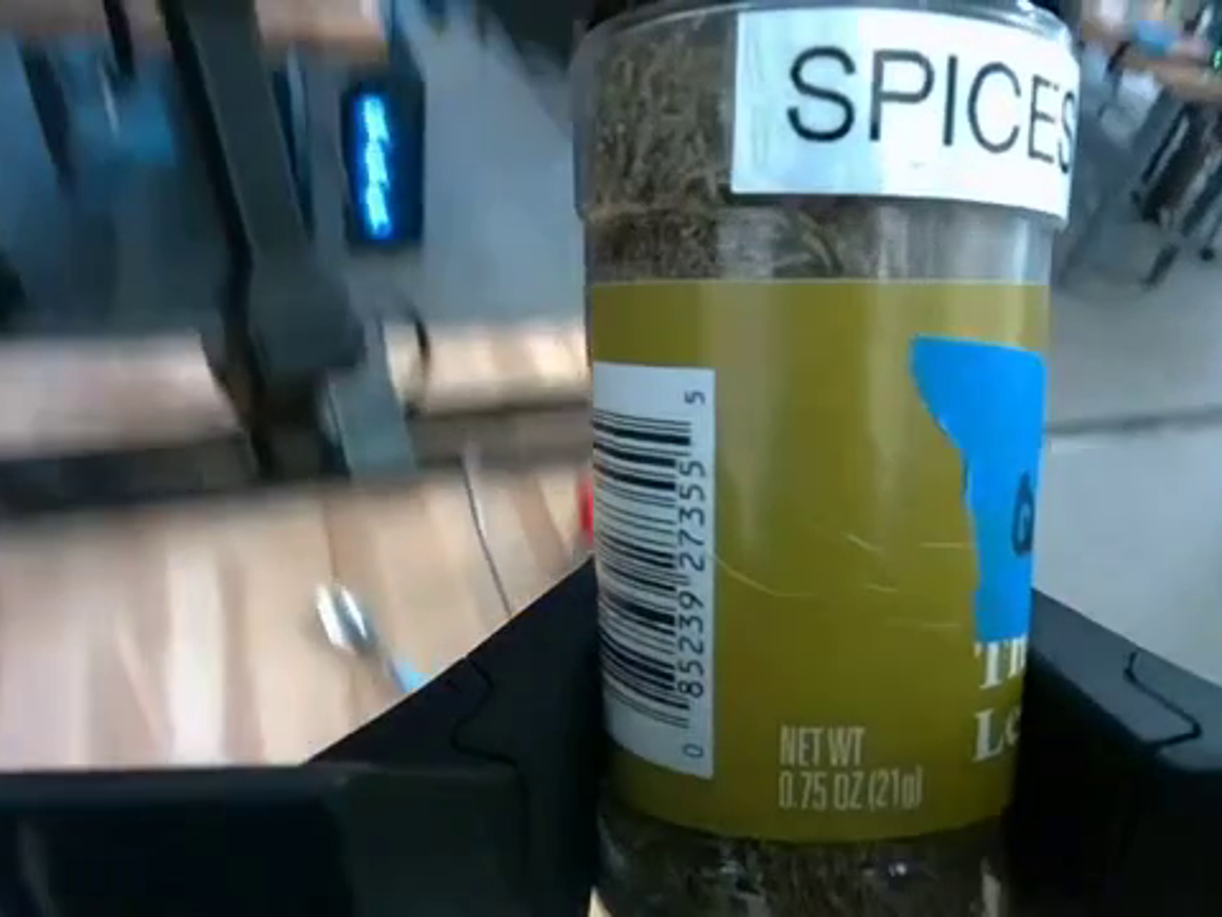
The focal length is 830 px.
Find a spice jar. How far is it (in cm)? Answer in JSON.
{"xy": [823, 411], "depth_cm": 6.5}
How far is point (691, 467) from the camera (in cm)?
6.8
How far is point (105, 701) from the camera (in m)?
0.480
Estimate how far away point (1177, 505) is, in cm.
239.2
